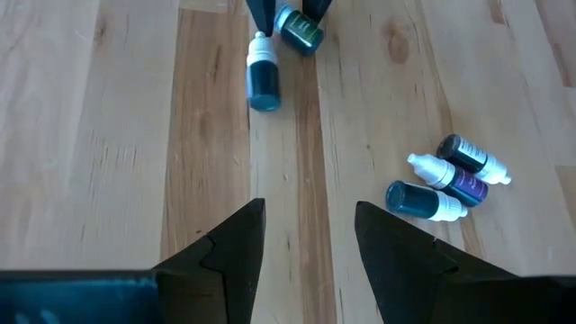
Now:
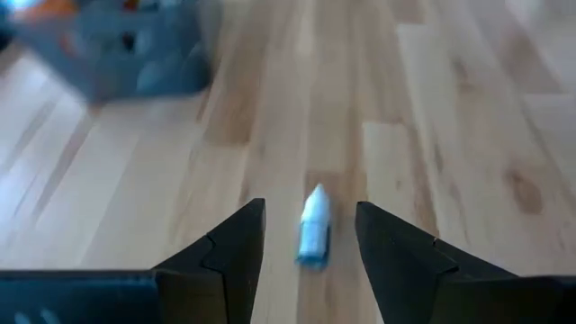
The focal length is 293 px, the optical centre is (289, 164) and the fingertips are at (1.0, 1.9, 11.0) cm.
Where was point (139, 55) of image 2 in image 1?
out of view
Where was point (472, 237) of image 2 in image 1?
[348, 94]
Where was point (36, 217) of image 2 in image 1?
out of view
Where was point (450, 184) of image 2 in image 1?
[333, 33]
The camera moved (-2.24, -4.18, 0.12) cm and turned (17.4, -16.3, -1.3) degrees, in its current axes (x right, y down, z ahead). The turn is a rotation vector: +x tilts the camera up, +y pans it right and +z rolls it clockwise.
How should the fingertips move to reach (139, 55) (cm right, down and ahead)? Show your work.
In image 1: out of view, so can't triangulate
Depth ≈ 21.6 cm
Right of the camera ≈ -11.2 cm
Down from the camera ≈ -8.2 cm
From the fingertips = (right, down, depth) - fingertips = (-11.2, -8.2, 21.6) - (1.0, 1.9, 11.0) = (-12.2, -10.1, 10.6) cm
Would closing now pinch that exact spot? no
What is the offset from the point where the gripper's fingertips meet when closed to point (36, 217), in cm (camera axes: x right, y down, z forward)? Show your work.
In image 1: out of view, so can't triangulate
Depth ≈ 19.5 cm
Right of the camera ≈ -17.1 cm
Down from the camera ≈ 3.6 cm
From the fingertips = (right, down, depth) - fingertips = (-17.1, 3.6, 19.5) - (1.0, 1.9, 11.0) = (-18.1, 1.7, 8.5) cm
Would closing now pinch that exact spot? no
